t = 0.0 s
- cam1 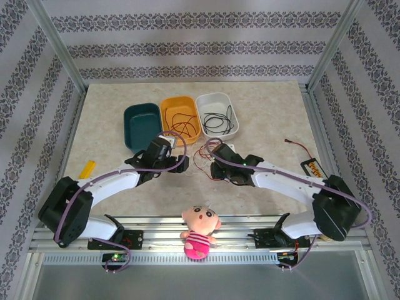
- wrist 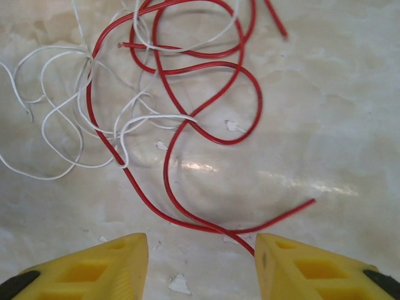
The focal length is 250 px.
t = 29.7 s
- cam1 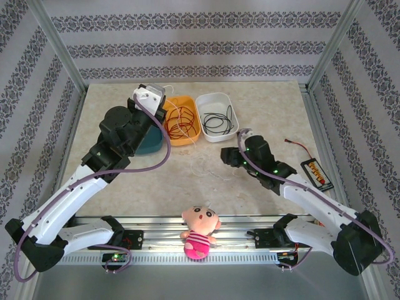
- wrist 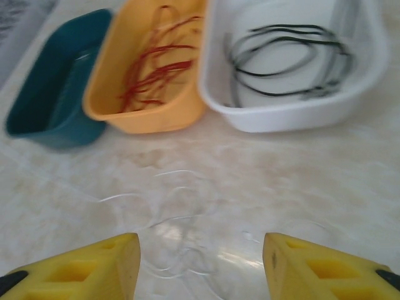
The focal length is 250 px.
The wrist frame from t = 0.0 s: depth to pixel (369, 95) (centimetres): 15.9
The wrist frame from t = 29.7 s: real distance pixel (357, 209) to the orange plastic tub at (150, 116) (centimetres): 22.1
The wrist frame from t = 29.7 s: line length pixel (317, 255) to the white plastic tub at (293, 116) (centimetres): 16.7
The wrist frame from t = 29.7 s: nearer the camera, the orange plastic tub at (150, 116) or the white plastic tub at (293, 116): white plastic tub
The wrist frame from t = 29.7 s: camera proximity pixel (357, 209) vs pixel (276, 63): pixel (357, 209)
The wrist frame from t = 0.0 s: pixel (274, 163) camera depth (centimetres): 16.5
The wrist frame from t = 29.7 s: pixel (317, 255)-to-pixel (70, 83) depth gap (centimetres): 40.1
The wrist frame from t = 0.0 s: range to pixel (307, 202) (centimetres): 16.0
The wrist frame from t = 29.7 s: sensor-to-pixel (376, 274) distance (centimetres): 6.2
